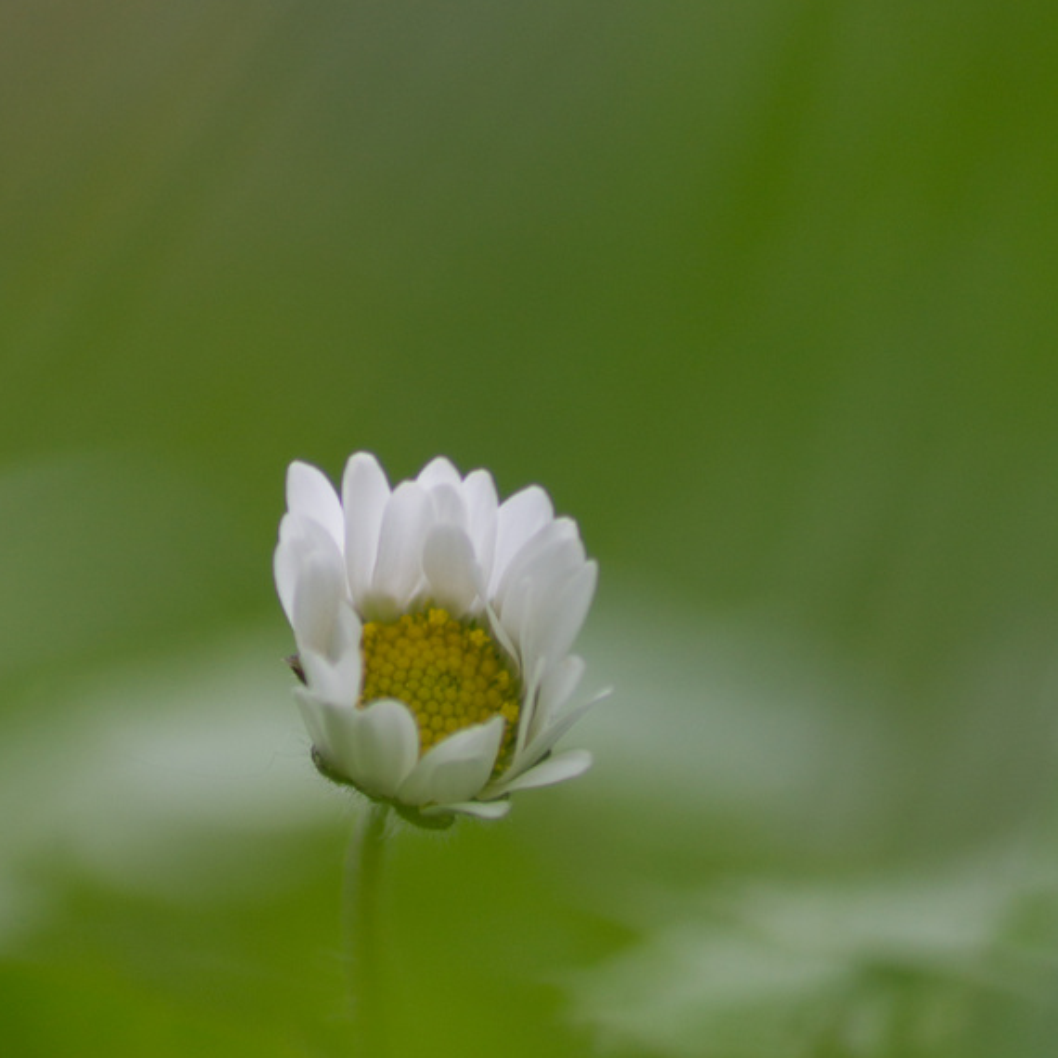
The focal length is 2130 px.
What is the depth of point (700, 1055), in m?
0.099
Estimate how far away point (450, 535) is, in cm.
9.0
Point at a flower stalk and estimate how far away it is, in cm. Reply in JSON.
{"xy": [366, 947], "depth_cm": 9.3}
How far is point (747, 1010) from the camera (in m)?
0.102
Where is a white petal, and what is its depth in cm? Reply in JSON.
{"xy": [362, 518], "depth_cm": 9.2}
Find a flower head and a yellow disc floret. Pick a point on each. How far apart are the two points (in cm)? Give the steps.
Flower head: at (431, 633), depth ≈ 9.3 cm
Yellow disc floret: at (442, 674), depth ≈ 9.3 cm
Offset in the image plane ≈ 0.2 cm
Depth offset = 9.3 - 9.3 = 0.0 cm
Total distance = sqrt(offset in the image plane^2 + depth offset^2) = sqrt(0.2^2 + 0.0^2) = 0.2 cm
